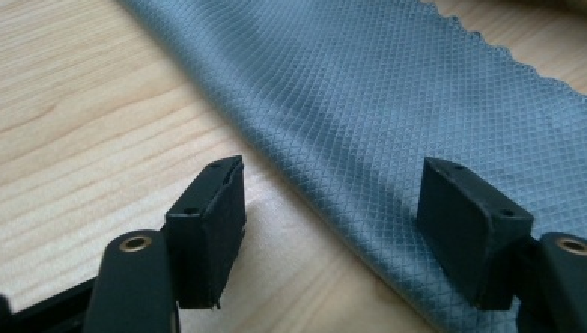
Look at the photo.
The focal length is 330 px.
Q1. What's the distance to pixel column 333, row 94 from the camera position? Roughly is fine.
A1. about 12 centimetres

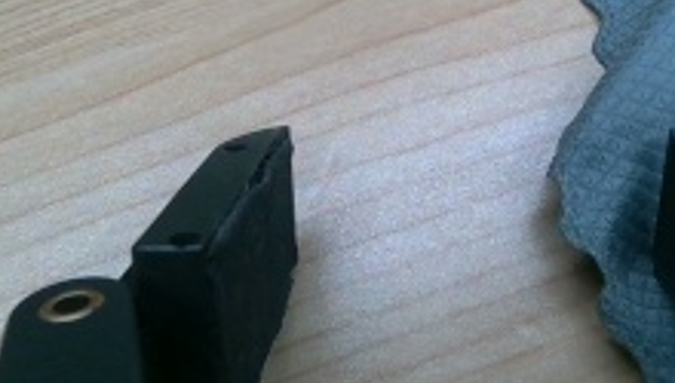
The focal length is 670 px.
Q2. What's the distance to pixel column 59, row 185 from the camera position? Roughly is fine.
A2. about 12 centimetres

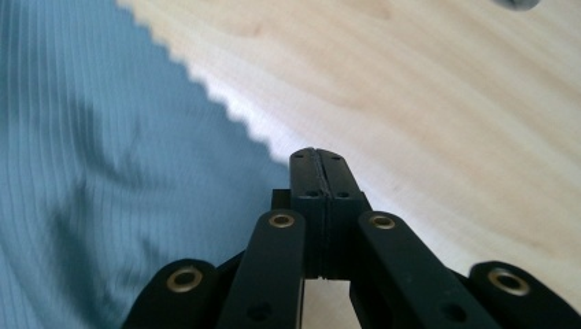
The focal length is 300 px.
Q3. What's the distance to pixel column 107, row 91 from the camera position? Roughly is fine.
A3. about 13 centimetres

